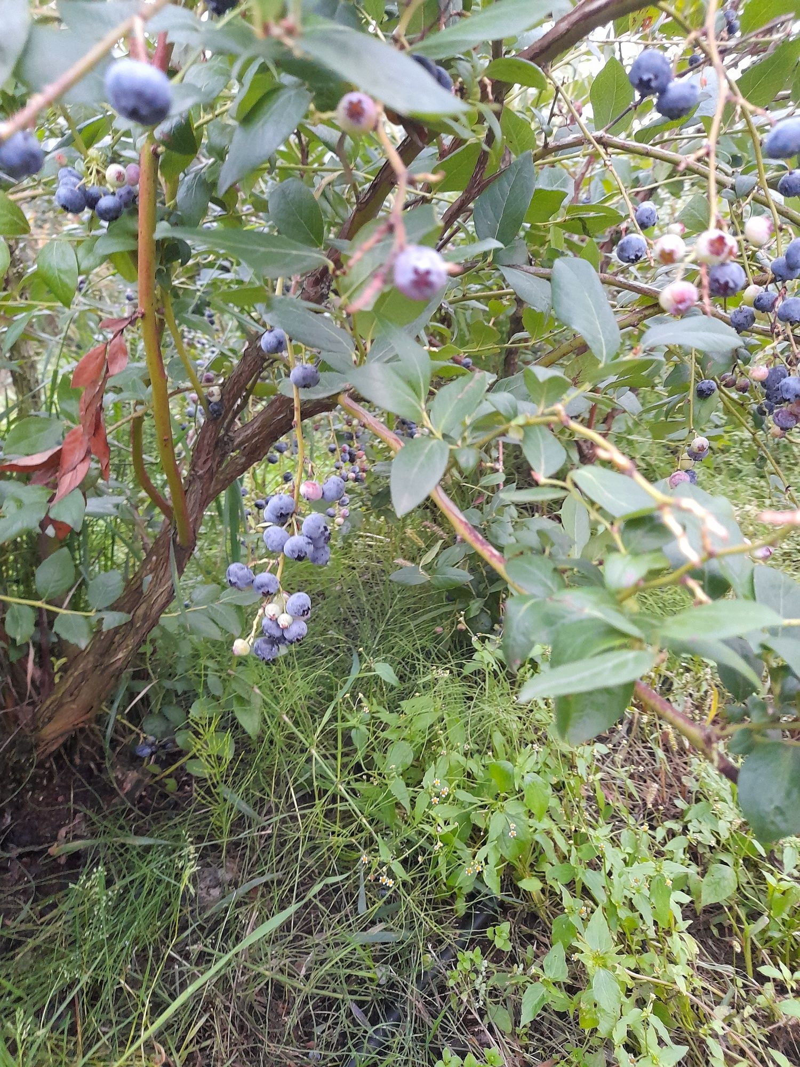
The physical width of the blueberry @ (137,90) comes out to 17mm.
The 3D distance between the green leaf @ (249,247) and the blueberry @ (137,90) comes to 50mm.
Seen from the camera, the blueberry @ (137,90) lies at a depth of 171mm.
